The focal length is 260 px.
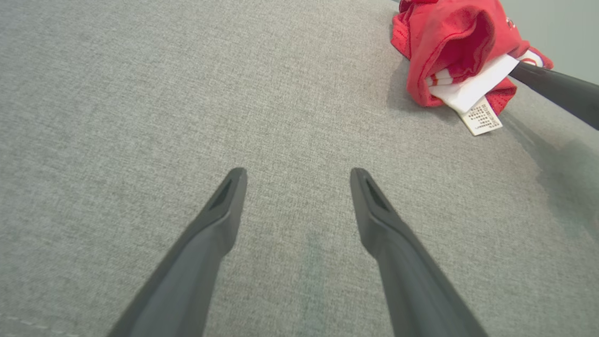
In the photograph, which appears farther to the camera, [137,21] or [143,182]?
[137,21]

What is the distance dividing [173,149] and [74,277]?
0.070m

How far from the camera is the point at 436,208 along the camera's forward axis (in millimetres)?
161

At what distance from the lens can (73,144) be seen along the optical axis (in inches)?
4.83

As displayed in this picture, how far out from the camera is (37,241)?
0.337 feet

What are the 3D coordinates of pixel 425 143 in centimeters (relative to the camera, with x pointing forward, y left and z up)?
(18.5, -8.8, 1.8)

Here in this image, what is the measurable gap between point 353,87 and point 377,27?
0.389 feet

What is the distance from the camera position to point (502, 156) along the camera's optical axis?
201 millimetres

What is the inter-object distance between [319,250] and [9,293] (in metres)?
0.132

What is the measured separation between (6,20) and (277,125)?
7.47 inches

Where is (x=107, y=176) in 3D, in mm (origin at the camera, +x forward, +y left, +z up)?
(121, 93, -4)

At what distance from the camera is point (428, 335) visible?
5.4cm

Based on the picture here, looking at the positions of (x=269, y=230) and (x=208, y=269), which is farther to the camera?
(x=269, y=230)

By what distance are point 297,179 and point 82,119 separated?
11.9cm

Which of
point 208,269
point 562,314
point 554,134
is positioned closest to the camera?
point 208,269

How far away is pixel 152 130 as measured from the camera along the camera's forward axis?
137 millimetres

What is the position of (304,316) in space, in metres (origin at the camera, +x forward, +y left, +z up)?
(0.119, -0.002, -0.067)

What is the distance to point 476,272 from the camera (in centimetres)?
14.9

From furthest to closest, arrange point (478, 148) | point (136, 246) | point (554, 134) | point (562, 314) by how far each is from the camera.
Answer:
point (554, 134) → point (478, 148) → point (562, 314) → point (136, 246)

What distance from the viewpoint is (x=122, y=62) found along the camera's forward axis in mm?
153

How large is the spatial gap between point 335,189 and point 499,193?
4.76 inches

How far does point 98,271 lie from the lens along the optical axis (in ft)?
0.344

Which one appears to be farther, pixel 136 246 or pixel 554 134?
pixel 554 134
